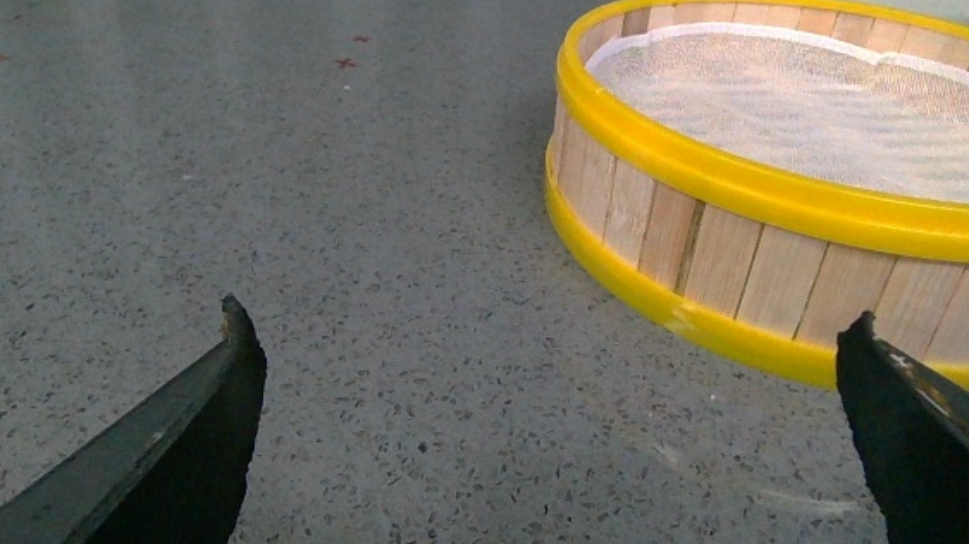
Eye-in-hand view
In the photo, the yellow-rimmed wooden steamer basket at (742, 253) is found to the right of the gripper.
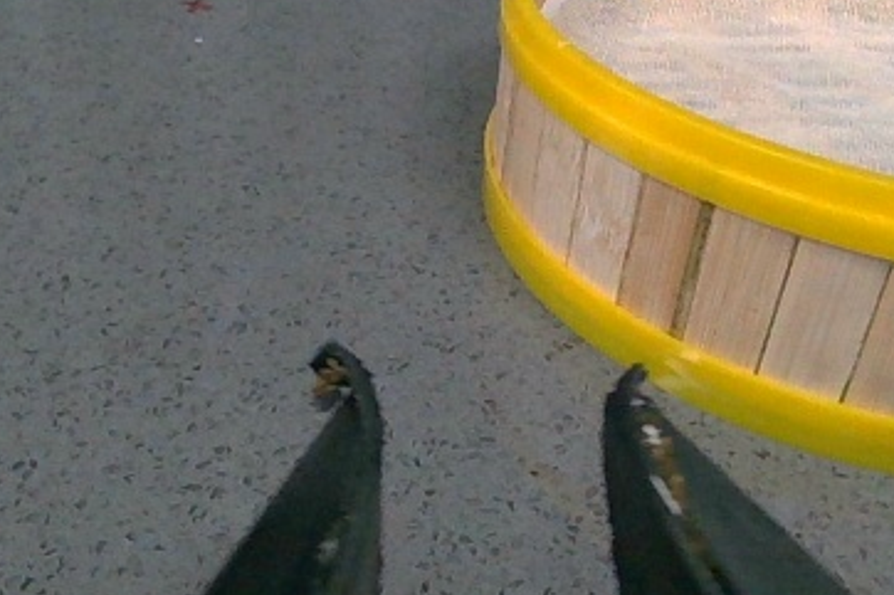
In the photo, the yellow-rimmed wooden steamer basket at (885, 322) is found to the right of the gripper.
